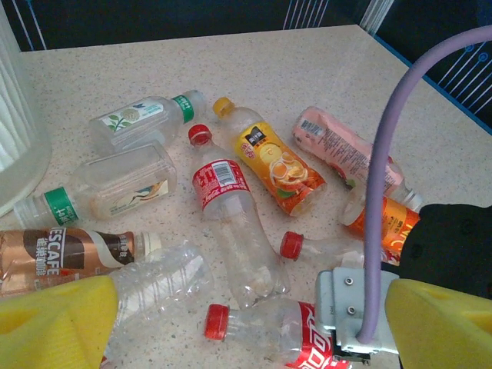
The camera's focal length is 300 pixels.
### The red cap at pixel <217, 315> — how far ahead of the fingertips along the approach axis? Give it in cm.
around 12.4 cm

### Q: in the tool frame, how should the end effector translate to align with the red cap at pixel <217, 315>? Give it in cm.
left: 3.0 cm, down: 16.3 cm

